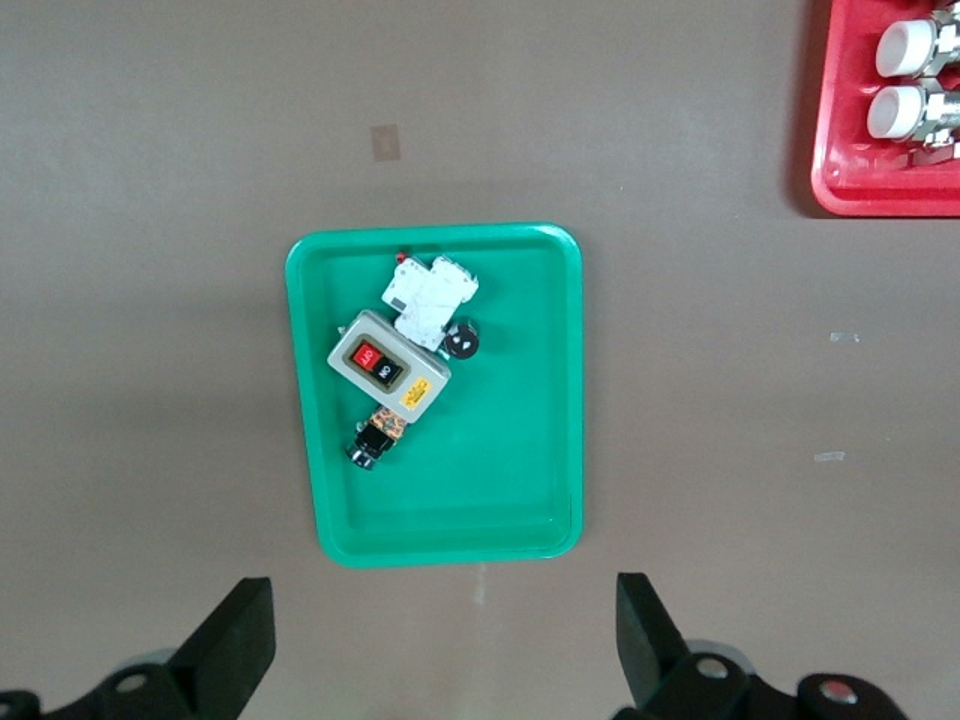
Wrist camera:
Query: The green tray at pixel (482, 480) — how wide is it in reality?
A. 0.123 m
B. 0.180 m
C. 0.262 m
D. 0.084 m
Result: C. 0.262 m
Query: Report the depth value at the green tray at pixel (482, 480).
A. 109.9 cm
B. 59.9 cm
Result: B. 59.9 cm
